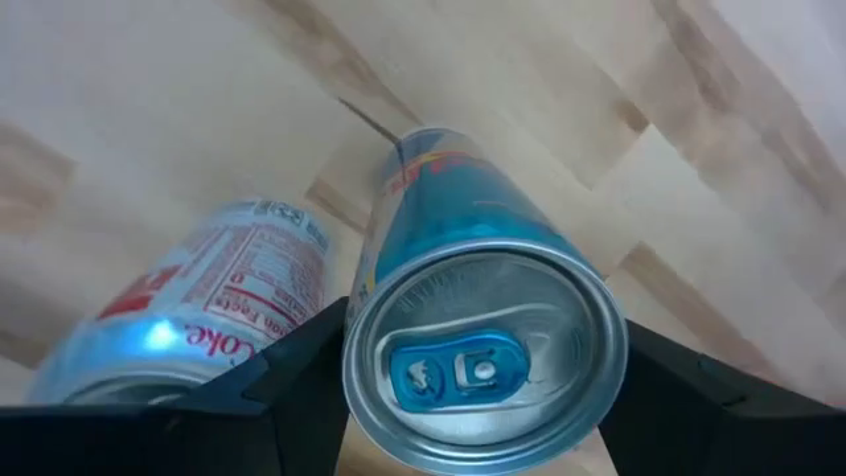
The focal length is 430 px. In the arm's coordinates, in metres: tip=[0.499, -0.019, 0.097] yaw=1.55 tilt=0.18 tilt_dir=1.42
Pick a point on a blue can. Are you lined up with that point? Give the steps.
Blue can: pixel (463, 304)
Where the gripper would land: (466, 316)
Offset right in the image ≈ -0.008 m
Offset up in the image ≈ 0.020 m
Image right, in the arm's axes = (cos(yaw), sin(yaw)) = (cos(1.55), sin(1.55)) = (0.021, 1.000)
Image up, in the arm's axes = (-sin(yaw), cos(yaw)) = (-1.000, 0.021)
Move = offset right * image right + offset up * image up = -0.008 * (0.021, 1.000) + 0.020 * (-1.000, 0.021) = (-0.020, -0.008) m
Target = tip + move = (0.499, -0.019) + (-0.020, -0.008) = (0.479, -0.027) m
Length of the move = sqrt((-0.020)^2 + (-0.008)^2) = 0.022 m
Lined up (within 0.02 m)? 0.022 >= 0.02, so no
